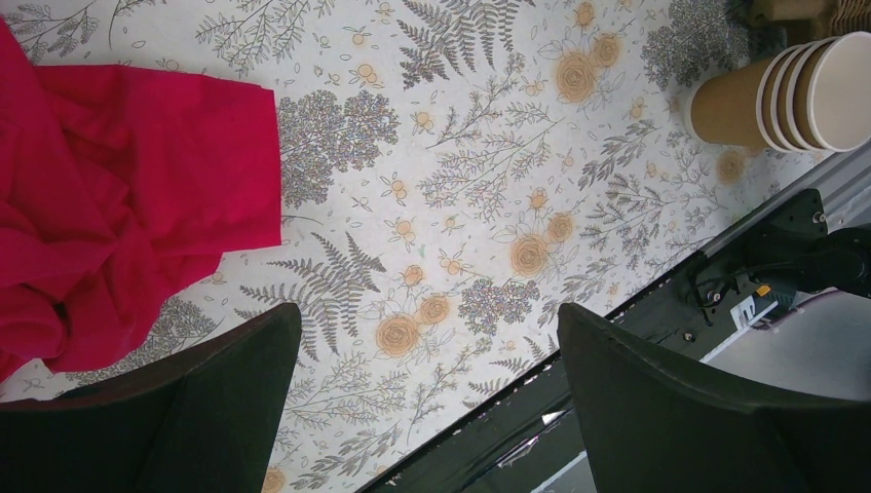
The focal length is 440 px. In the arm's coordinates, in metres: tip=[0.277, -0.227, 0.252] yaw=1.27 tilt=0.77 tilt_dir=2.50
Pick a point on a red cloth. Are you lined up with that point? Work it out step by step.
Red cloth: at (140, 169)
Where the gripper would land if lowered vertically: (346, 230)
Offset right in the image ≈ -0.143 m
Offset up in the image ≈ 0.049 m
Image right, in the arm's axes = (cos(yaw), sin(yaw)) = (cos(1.27), sin(1.27)) = (0.296, 0.955)
Image up, in the arm's axes = (-sin(yaw), cos(yaw)) = (-0.955, 0.296)
Move = offset right · image right + offset up · image up = -0.143 · (0.296, 0.955) + 0.049 · (-0.955, 0.296) = (-0.089, -0.122) m
Goal = tip + move = (0.277, -0.227) + (-0.089, -0.122) = (0.188, -0.349) m
Distance to move = √((-0.089)² + (-0.122)²) = 0.151 m
Lined up (within 0.02 m)? 0.151 ≥ 0.02, so no
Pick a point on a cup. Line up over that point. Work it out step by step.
Cup: at (833, 95)
Where the gripper would land if lowered vertically: (346, 230)
Offset right in the image ≈ 0.354 m
Offset up in the image ≈ 0.109 m
Image right, in the arm's axes = (cos(yaw), sin(yaw)) = (cos(1.27), sin(1.27)) = (0.296, 0.955)
Image up, in the arm's axes = (-sin(yaw), cos(yaw)) = (-0.955, 0.296)
Move = offset right · image right + offset up · image up = 0.354 · (0.296, 0.955) + 0.109 · (-0.955, 0.296) = (0.001, 0.370) m
Goal = tip + move = (0.277, -0.227) + (0.001, 0.370) = (0.278, 0.143) m
Distance to move = √(0.001² + 0.370²) = 0.370 m
Lined up already (within 0.02 m)? 0.370 ≥ 0.02, so no
